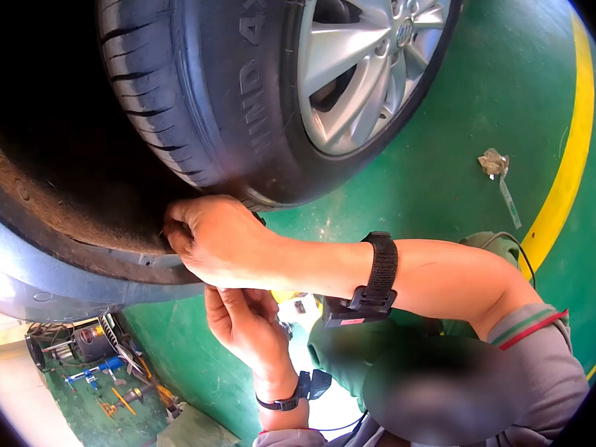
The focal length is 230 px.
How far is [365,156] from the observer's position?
1.458ft

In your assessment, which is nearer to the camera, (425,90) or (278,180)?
(278,180)

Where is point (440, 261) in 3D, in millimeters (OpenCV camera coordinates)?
(116, 32, 159)

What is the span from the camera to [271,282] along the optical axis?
0.546 feet

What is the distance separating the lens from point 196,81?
0.09 m

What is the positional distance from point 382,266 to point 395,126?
0.43m

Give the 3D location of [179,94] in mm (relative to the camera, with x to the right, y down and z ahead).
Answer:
(-64, -69, 97)

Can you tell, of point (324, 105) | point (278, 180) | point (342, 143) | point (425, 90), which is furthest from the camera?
point (425, 90)

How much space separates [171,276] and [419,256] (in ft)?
0.72

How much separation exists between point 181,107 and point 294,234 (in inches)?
24.98

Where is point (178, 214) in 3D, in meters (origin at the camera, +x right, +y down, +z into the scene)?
(-0.112, -0.008, 0.194)

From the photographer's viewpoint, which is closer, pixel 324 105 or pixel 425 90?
pixel 324 105

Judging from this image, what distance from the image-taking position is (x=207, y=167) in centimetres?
16.1

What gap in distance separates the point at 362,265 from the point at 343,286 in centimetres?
2.2

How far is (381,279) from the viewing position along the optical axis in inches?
6.37

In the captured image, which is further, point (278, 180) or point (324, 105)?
point (324, 105)

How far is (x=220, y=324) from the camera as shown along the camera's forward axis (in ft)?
0.72

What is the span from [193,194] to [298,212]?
1.649ft

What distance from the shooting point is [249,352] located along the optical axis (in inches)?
8.13

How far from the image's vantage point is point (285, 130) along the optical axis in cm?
18.0

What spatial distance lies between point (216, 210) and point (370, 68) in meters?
0.27

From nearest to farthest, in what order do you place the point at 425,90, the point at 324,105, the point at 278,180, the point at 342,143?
the point at 278,180 → the point at 324,105 → the point at 342,143 → the point at 425,90

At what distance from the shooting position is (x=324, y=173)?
33.6 centimetres
